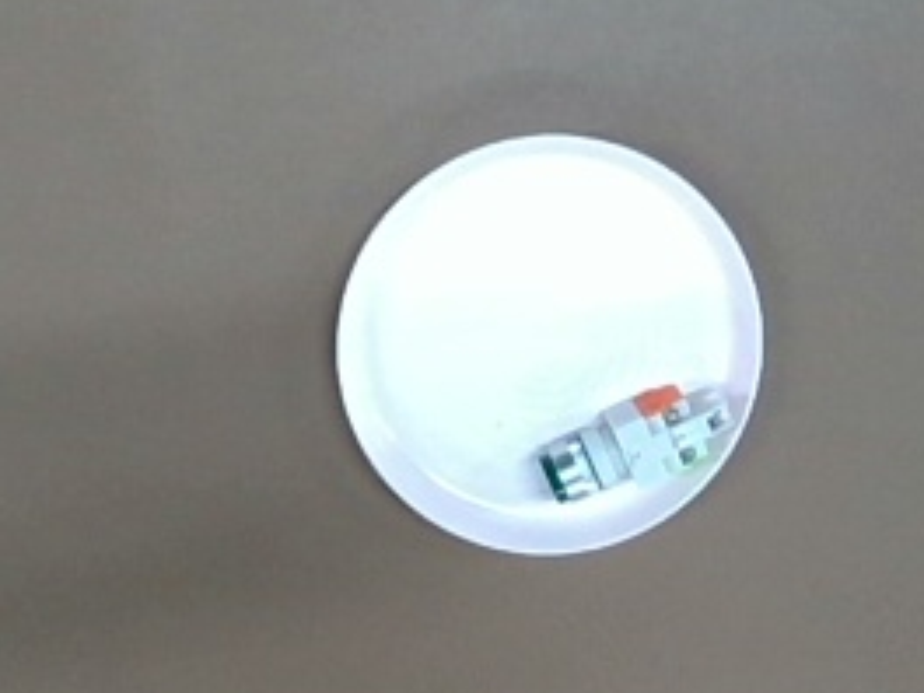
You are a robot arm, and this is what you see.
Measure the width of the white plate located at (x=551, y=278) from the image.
18.5 cm.
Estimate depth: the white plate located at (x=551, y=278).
59.7 cm.
